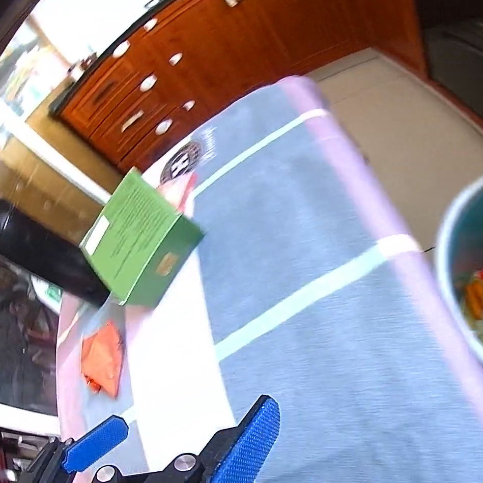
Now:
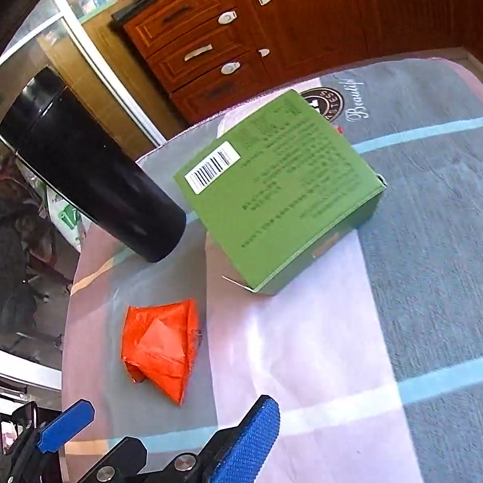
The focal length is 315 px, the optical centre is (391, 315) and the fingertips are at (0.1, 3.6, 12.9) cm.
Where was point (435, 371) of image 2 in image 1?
[234, 333]
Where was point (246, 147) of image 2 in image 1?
[110, 217]
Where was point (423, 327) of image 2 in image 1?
[226, 302]
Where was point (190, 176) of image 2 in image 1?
[87, 245]
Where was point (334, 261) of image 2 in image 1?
[184, 272]
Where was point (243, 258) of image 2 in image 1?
[115, 286]
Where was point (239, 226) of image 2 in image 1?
[111, 268]
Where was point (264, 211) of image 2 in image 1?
[121, 254]
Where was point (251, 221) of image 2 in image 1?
[116, 262]
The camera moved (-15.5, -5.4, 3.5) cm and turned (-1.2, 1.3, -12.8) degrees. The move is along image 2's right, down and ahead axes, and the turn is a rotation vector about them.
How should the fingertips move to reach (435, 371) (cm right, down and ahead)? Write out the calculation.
Match in image 1: (234, 333)
Lens distortion: too large to triangulate
Depth by eye ~ 18.8 cm
Right of the camera = (x - centre x) * depth / focal length = (435 - 391) * 18.8 / 315 = 2.6 cm
Down from the camera = (y - centre y) * depth / focal length = (371 - 315) * 18.8 / 315 = 3.3 cm
Offset = (right, down, depth) - fingertips = (2.6, 3.3, 18.8) - (0.1, 3.6, 12.9) = (2.5, -0.3, 5.9) cm
Would closing now pinch that exact spot? no
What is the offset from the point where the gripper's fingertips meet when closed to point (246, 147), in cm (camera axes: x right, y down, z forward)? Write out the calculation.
Match in image 1: (110, 217)
Lens distortion: too large to triangulate
Depth by eye ~ 15.1 cm
Right of the camera ~ -8.5 cm
Down from the camera ~ -9.8 cm
Offset = (right, down, depth) - fingertips = (-8.5, -9.8, 15.1) - (0.1, 3.6, 12.9) = (-8.6, -13.4, 2.2) cm
Would closing now pinch that exact spot? no
